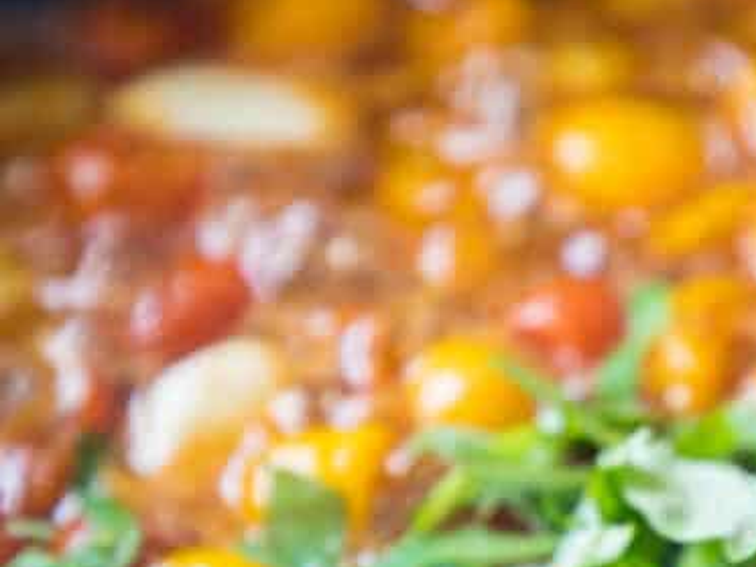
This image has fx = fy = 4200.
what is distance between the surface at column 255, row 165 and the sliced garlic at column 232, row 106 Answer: ~1.2 cm
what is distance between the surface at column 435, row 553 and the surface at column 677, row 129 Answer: ~10.1 cm
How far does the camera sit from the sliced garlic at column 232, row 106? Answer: ~58.3 cm
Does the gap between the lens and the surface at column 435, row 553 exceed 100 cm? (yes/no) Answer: no
